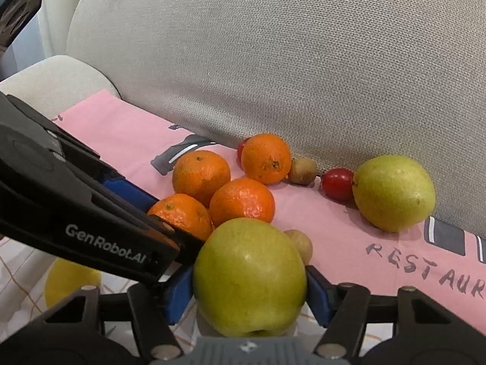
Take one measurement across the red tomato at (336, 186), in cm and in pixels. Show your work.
Physical span ≈ 2.9 cm
Endpoints: (336, 200), (337, 168)
Apparent span = √((337 − 336)² + (200 − 168)²) = 32 px
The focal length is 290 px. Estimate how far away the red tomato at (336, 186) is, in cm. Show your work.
Distance from the camera = focal length × physical span ÷ apparent span = 290 × 2.9 ÷ 32 = 26.3 cm
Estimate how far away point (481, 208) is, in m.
0.203
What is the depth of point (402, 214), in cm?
19.5
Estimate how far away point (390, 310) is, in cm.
8.3
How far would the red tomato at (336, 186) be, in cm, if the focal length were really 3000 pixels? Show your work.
Distance from the camera = focal length × physical span ÷ apparent span = 3000 × 2.9 ÷ 32 = 271.9 cm
